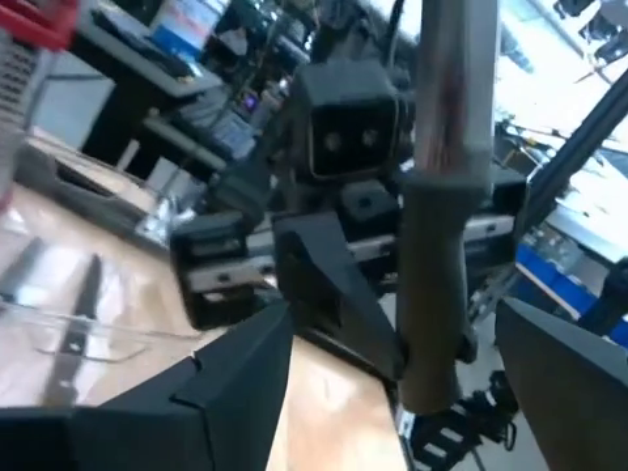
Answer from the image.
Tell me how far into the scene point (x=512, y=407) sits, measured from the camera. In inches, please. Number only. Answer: 29.2
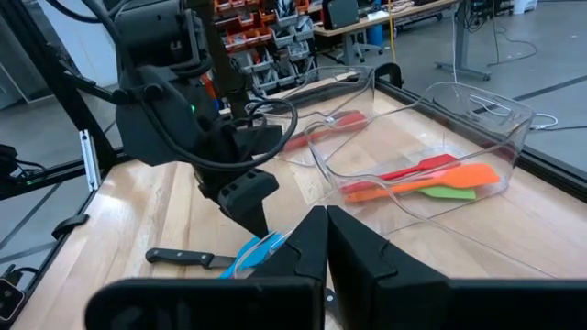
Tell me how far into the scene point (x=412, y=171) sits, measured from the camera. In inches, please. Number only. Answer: 17.4
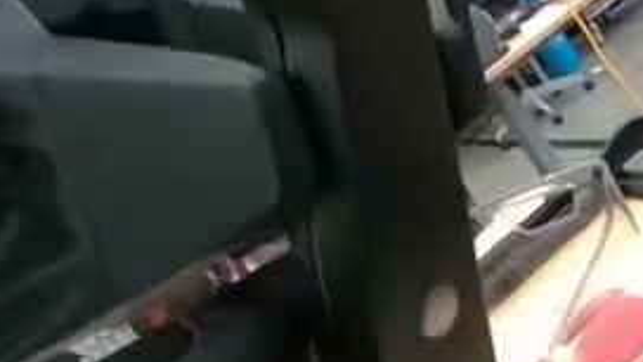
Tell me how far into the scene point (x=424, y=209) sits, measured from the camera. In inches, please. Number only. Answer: 3.0
